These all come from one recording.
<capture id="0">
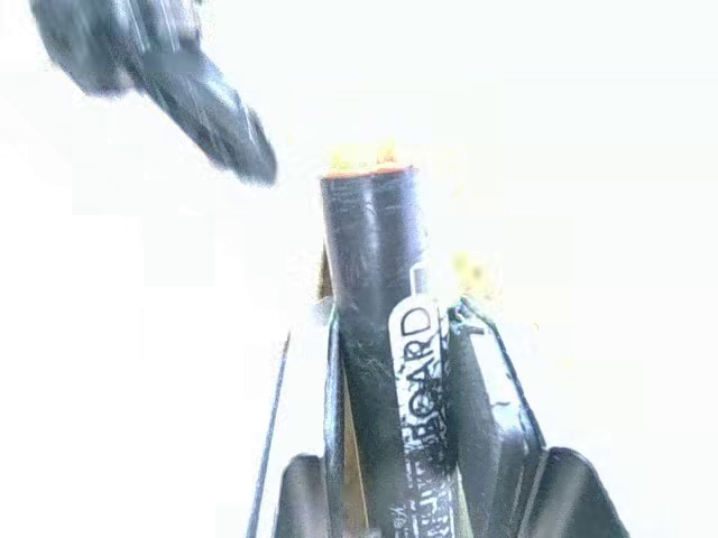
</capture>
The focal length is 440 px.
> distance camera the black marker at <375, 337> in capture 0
7.7 centimeters
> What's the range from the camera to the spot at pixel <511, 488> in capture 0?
6.2 centimeters
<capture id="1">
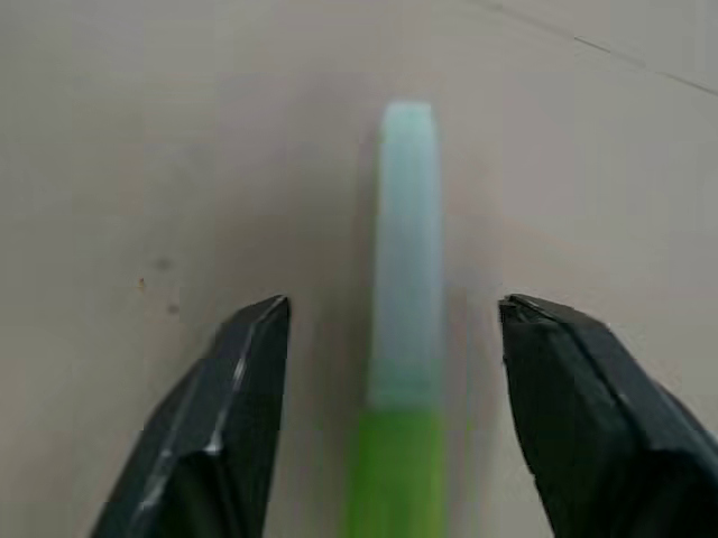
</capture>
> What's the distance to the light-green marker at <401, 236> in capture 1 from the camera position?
11.3 centimeters
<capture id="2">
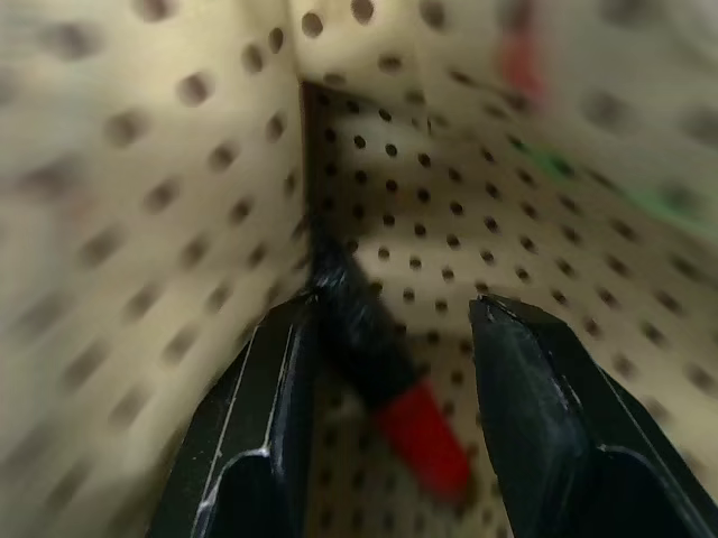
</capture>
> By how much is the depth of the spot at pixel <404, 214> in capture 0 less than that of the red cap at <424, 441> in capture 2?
4.9 centimeters
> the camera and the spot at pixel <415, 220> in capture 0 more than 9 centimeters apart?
no
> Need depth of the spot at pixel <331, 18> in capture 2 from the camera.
7.8 centimeters
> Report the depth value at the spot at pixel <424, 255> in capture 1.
10.9 centimeters
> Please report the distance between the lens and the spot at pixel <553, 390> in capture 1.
7.1 centimeters
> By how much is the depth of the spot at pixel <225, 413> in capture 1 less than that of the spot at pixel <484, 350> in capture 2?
2.9 centimeters
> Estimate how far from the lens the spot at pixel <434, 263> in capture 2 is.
12.1 centimeters
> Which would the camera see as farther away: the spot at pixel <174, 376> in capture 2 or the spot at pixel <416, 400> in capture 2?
the spot at pixel <416, 400> in capture 2
